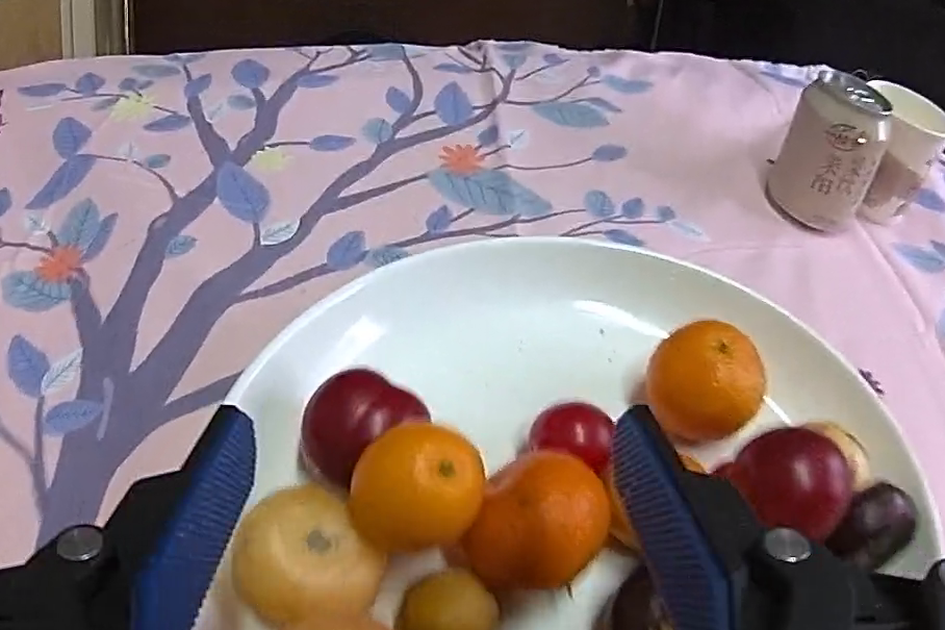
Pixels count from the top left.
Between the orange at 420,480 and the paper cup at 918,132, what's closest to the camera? The orange.
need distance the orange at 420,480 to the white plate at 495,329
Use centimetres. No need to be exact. Around 11 cm.
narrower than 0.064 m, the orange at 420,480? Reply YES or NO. YES.
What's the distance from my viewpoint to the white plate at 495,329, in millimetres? Around 258 mm.
